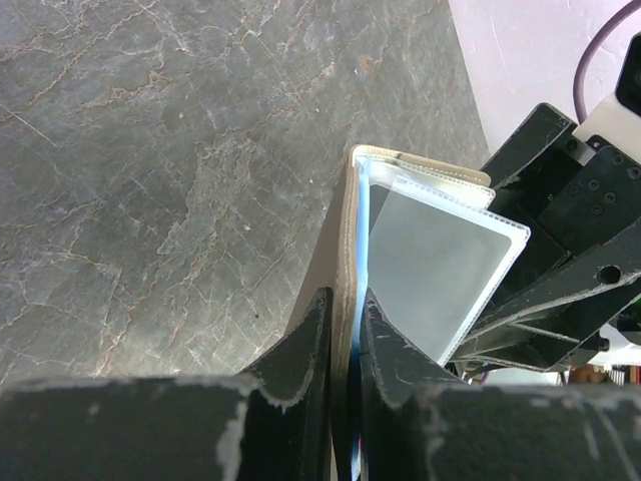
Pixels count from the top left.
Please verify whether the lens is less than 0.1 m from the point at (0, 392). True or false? false
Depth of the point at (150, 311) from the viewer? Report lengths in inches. 9 in
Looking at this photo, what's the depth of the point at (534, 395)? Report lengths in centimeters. 3 cm
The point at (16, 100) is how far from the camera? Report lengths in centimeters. 19 cm
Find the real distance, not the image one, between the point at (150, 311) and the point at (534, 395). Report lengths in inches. 9 in
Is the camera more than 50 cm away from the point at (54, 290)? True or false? false
